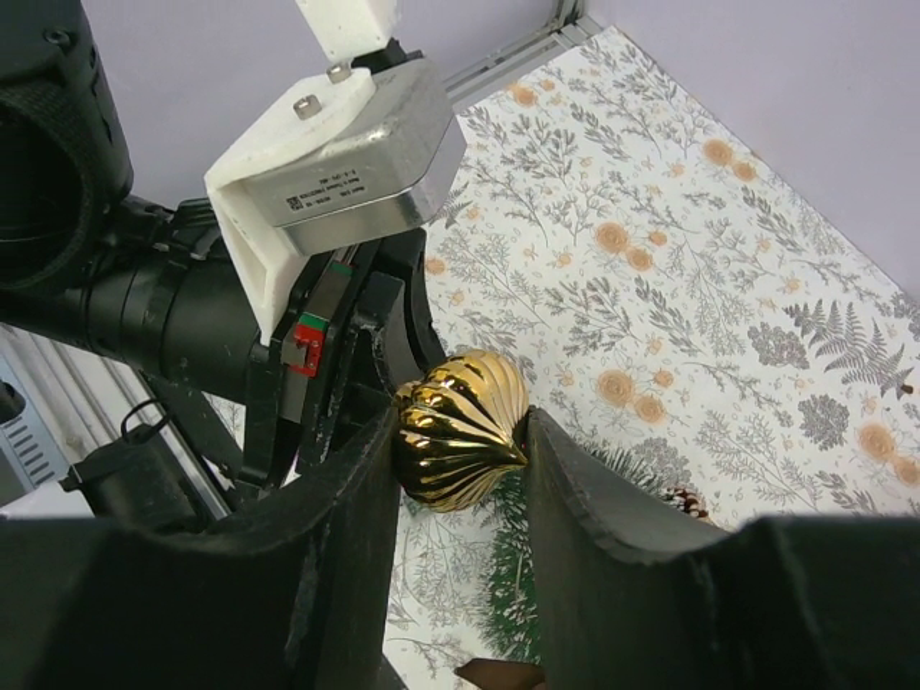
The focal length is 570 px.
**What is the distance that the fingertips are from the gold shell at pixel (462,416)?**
Measured at the fingertips, my distance to the gold shell at pixel (462,416) is 15 mm.

